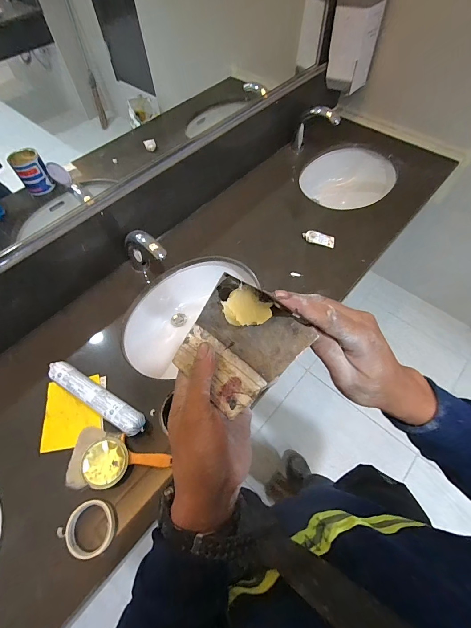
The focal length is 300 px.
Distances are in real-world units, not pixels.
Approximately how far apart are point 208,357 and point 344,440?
1.330m

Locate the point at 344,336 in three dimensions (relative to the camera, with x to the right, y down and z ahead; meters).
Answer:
(0.092, 0.018, 0.249)

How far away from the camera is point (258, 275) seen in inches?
35.66

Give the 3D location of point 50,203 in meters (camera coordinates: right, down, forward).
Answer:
(-0.738, -0.440, 1.183)

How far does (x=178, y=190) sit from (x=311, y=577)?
3.186ft

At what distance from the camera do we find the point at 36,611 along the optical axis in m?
0.540

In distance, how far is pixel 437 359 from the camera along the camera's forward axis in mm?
1677

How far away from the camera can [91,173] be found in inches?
46.20

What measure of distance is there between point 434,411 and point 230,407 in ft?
0.652

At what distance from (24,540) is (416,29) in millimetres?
1866

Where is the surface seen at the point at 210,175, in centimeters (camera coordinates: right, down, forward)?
(-8.5, -46.8, 100.7)

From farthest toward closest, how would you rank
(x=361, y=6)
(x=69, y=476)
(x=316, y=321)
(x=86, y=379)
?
1. (x=361, y=6)
2. (x=86, y=379)
3. (x=69, y=476)
4. (x=316, y=321)

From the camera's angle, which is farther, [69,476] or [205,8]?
[205,8]

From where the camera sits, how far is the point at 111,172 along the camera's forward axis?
1176mm

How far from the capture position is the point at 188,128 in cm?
136.5

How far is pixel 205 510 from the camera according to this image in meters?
0.241

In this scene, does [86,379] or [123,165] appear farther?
[123,165]

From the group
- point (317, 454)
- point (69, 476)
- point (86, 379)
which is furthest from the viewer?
point (317, 454)

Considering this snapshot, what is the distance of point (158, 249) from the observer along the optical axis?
766mm

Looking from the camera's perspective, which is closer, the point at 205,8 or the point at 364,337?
the point at 364,337

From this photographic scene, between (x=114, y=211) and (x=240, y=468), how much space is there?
853 millimetres

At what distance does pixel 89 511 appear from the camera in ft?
1.997

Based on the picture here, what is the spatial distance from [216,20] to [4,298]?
5.567ft
